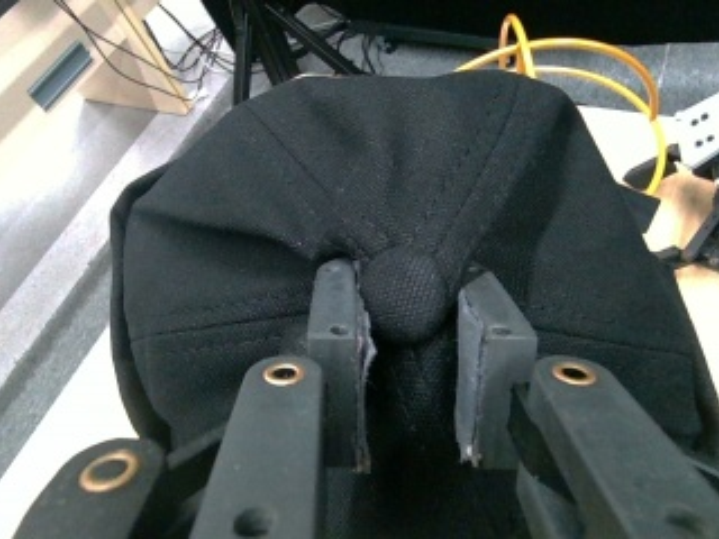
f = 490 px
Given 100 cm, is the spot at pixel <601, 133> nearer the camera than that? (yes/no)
yes
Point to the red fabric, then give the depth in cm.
not visible
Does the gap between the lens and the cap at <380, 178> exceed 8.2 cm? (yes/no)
yes
